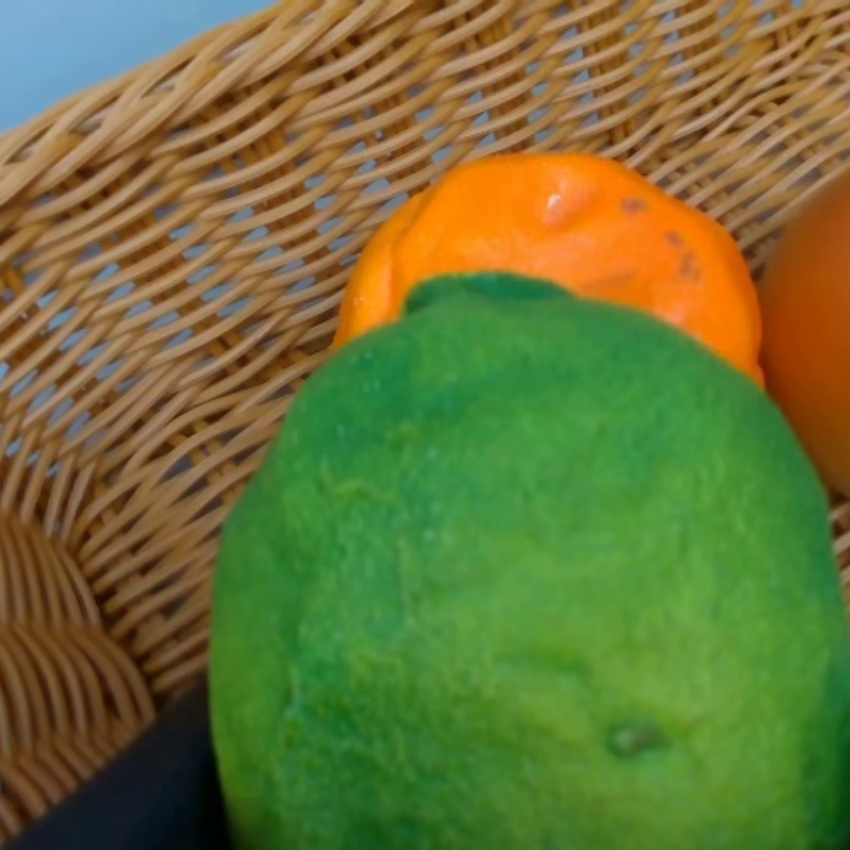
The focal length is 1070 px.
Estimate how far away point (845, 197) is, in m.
0.196
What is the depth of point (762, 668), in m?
0.081
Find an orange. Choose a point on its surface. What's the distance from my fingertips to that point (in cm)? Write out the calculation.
Where the fingertips would meet: at (533, 692), depth ≈ 12.4 cm
Orange: at (576, 232), depth ≈ 18.1 cm
Forward = object depth - fingertip depth = 18.1 - 12.4 = 5.7 cm
Right of the fingertips ≈ 0.9 cm
Down from the fingertips ≈ -6.3 cm
Distance = sqrt(forward^2 + right^2 + down^2) = sqrt(5.7^2 + 0.9^2 + (-6.3)^2) = 8.5 cm
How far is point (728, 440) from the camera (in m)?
0.088
